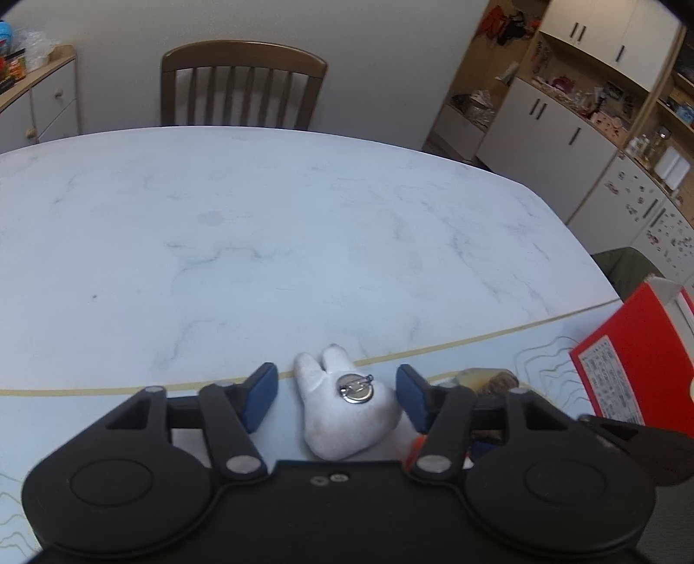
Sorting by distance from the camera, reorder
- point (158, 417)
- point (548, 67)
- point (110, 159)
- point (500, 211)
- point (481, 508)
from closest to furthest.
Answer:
point (481, 508) < point (158, 417) < point (110, 159) < point (500, 211) < point (548, 67)

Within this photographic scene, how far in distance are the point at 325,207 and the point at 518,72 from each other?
2585 millimetres

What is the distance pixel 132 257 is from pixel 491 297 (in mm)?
290

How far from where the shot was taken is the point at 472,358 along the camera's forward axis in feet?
0.714

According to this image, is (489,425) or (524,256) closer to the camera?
(489,425)

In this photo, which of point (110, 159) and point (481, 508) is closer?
point (481, 508)

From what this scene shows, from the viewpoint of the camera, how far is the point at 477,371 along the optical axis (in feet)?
0.620

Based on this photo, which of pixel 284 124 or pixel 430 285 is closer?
pixel 430 285

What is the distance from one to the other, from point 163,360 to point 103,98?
1.011m

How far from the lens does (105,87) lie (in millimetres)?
612

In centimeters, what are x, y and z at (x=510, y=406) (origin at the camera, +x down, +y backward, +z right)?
(3.3, -8.4, 5.1)

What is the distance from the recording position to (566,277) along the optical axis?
348mm

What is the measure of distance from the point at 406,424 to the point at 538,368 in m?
0.142

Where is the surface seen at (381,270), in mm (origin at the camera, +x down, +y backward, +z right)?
(-20, -247, 31)

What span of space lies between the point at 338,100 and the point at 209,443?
113.9 centimetres

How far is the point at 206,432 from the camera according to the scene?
2.80 inches

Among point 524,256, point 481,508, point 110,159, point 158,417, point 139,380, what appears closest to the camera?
point 481,508

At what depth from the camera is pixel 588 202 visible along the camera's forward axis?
1514mm

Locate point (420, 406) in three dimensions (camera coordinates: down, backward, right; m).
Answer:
(0.039, -0.109, 0.028)

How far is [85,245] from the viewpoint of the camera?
17.9cm

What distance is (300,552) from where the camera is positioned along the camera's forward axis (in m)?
0.039

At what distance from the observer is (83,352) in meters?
0.139
